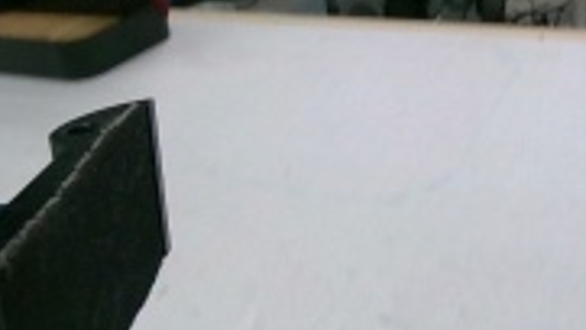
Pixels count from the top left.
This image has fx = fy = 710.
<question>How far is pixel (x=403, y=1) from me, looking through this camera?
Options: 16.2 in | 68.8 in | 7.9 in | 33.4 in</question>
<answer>68.8 in</answer>
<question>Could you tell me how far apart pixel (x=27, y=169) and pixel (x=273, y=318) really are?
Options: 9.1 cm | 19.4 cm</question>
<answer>19.4 cm</answer>
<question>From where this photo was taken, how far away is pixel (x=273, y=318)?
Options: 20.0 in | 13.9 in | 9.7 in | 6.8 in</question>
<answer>9.7 in</answer>
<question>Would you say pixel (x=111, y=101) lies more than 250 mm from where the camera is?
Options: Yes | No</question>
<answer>Yes</answer>
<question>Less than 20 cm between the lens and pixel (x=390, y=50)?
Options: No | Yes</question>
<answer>No</answer>
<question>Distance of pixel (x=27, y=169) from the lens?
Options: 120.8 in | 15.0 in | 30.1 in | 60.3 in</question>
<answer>15.0 in</answer>
